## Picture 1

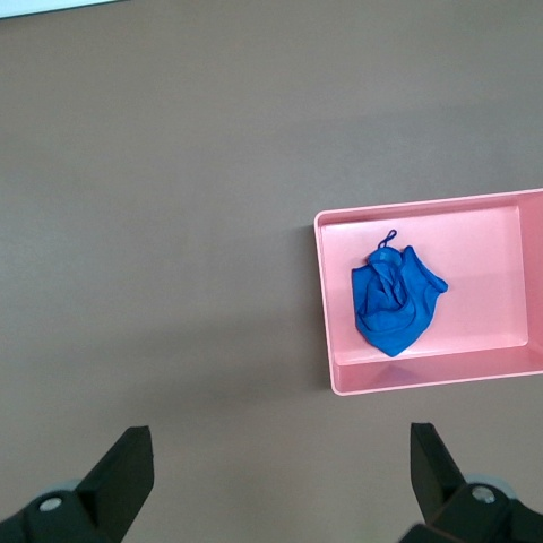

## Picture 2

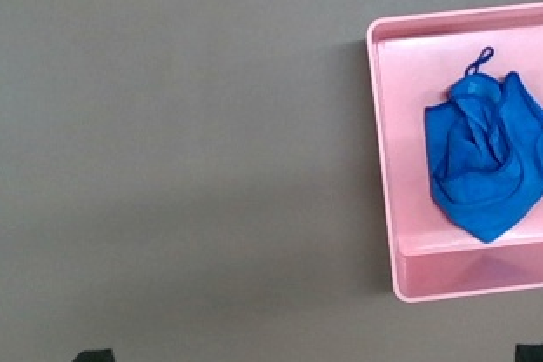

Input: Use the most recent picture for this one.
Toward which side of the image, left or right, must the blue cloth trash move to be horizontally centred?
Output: Left
